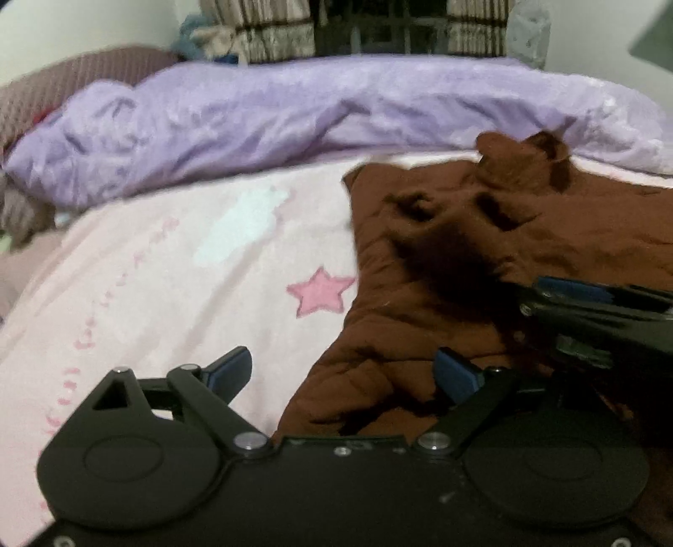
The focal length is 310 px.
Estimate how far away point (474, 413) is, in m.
0.07
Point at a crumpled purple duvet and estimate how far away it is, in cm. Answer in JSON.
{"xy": [295, 122], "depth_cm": 41.3}
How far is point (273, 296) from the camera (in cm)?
24.3
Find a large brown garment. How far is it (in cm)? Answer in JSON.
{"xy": [526, 236], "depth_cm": 17.3}
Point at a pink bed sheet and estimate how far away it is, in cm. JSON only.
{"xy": [168, 274], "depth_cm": 27.8}
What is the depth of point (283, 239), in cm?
29.4
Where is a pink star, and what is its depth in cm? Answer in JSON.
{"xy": [320, 293], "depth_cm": 24.0}
